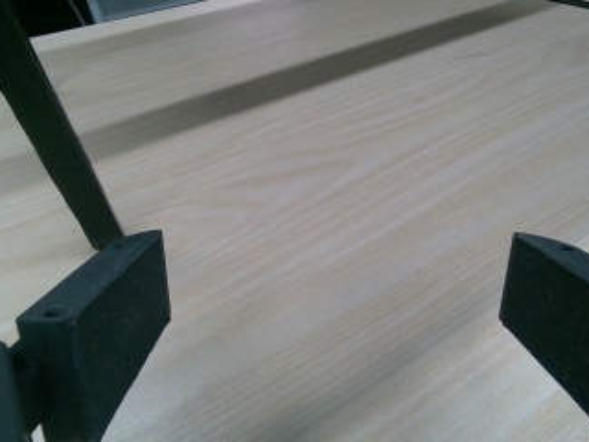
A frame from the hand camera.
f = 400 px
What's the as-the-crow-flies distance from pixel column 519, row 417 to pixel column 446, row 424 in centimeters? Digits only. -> 2.5
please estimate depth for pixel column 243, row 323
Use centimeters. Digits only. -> 16.4
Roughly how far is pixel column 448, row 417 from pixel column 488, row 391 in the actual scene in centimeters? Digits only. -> 1.8
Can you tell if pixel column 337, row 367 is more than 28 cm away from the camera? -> No
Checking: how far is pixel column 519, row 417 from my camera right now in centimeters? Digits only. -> 13.3
